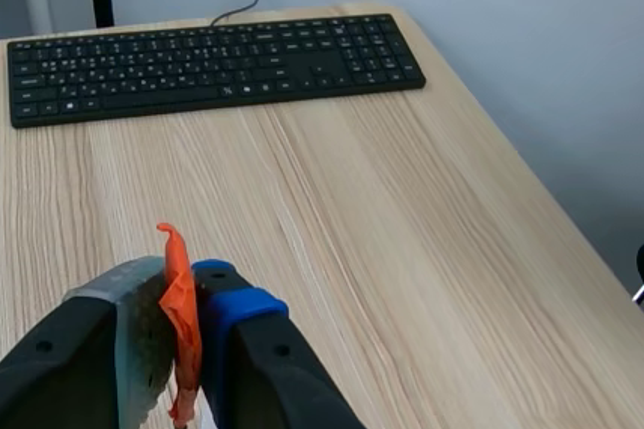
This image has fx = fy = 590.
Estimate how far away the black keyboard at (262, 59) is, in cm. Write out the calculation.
True span: about 42.4 cm
Endpoints: (7, 85), (409, 45)
Span in the image = sqrt((409 - 7)^2 + (85 - 45)^2) = 404 px
Depth = focal length * true span / span in the image = 590 * 42.4 / 404 = 61.9 cm
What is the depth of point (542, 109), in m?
0.734
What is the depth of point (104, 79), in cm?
58.1
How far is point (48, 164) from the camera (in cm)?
52.6
